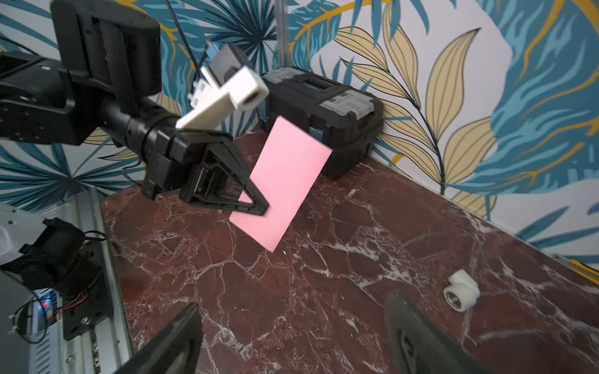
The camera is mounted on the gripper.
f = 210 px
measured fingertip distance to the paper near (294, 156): 13 cm
